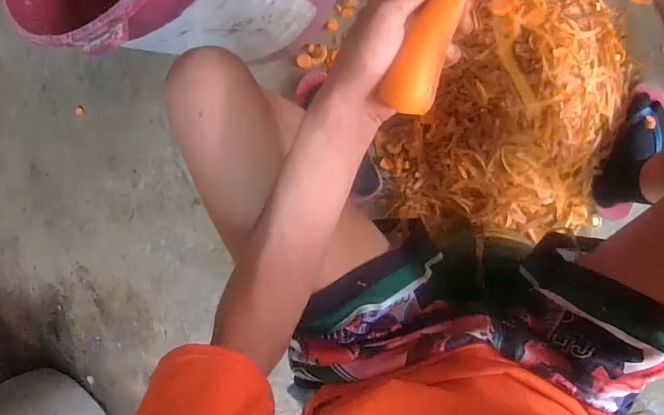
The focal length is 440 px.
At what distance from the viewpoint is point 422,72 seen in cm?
30.2

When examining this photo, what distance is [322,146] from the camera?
1.083ft

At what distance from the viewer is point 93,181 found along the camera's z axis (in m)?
1.083

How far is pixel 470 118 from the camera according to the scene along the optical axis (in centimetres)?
72.7

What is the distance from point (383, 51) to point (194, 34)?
365 millimetres

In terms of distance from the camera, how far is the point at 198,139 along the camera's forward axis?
392mm

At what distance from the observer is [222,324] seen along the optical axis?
37.0cm

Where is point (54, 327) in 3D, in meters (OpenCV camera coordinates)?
(-0.952, 0.425, 1.242)

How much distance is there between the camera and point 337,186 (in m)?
0.353

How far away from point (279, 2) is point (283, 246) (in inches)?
17.25

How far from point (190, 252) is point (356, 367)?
0.693 m

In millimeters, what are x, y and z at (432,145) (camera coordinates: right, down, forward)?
(185, -114, 789)

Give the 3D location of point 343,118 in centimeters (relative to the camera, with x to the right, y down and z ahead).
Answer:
(0.8, -6.7, 32.6)

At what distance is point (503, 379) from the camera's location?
14.21 inches

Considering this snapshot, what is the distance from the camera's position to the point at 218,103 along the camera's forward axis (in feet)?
1.263
